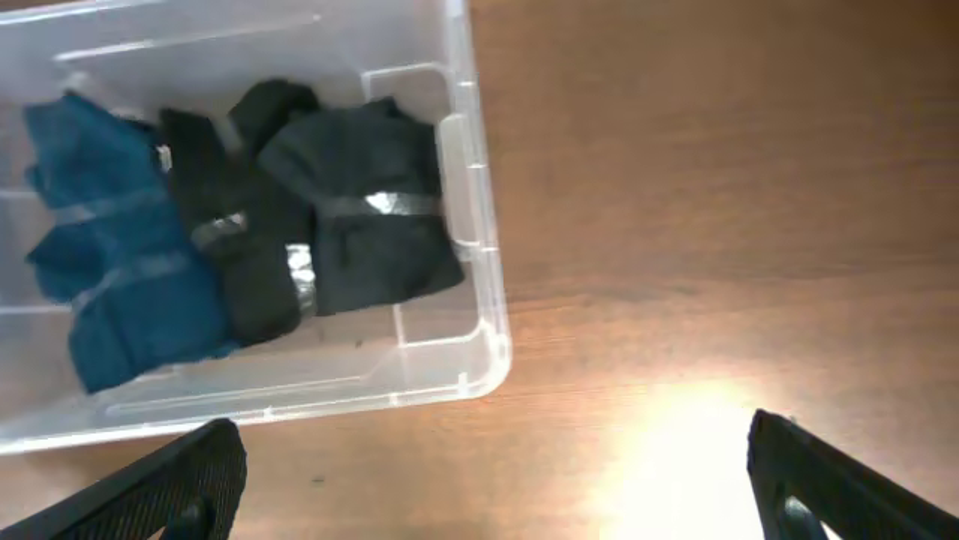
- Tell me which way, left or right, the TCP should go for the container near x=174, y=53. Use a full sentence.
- With the gripper as reference, the container sits to the left.
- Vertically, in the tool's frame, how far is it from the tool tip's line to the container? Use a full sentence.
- The up/down move of the end effector in its own frame that lines it up with the container is 6.8 cm up.
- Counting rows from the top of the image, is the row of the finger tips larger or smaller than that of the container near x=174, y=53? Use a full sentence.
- The row number is larger for the finger tips.
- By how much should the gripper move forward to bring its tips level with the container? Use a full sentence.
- Projected onto the approach axis, the distance from the fingertips to the container comes to 32.5 cm.
